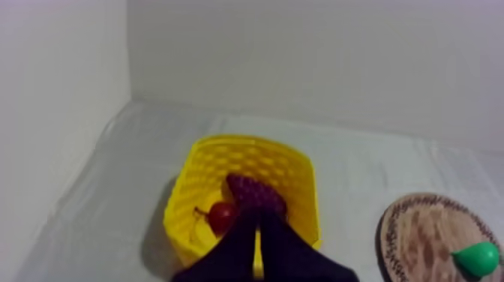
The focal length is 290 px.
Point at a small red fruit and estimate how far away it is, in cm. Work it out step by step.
Location: (221, 215)
Edge pixels: (208, 222), (230, 203)
Apparent size = sqrt((230 - 208)**2 + (222 - 203)**2) = 29 px
Physical size ~ 4.4 cm
Distance from the camera = focal length * physical size / apparent size = 290 * 4.4 / 29 = 44.0 cm
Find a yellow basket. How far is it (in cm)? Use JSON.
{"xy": [254, 157], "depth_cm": 47.7}
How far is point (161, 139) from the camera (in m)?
0.612
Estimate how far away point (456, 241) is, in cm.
42.6
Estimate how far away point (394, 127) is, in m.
0.697
